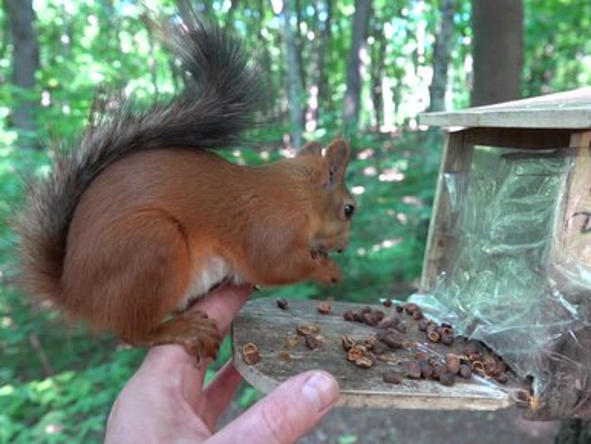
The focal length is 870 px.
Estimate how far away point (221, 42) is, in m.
0.511
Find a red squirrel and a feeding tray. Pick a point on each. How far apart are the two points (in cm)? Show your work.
Red squirrel: pixel (181, 207), depth ≈ 48.3 cm
Feeding tray: pixel (346, 372), depth ≈ 41.7 cm
Offset in the image plane ≈ 12.1 cm
Depth offset = 48.3 - 41.7 = 6.6 cm
Distance = √(offset in the image plane² + depth offset²) = √(12.1² + 6.6²) = 13.8 cm
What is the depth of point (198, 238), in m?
0.490
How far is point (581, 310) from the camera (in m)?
0.414
